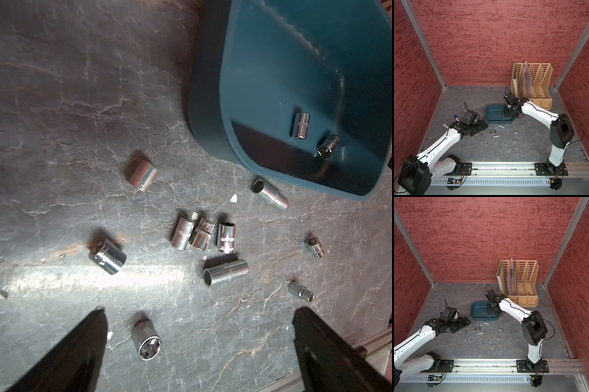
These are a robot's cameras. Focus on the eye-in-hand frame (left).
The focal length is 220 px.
<question>Relative to the gripper, where exactly is the loose socket at (149, 344): left/right, above/below, ahead/behind in m?</question>
<answer>left 0.040 m; down 0.093 m; forward 0.045 m</answer>
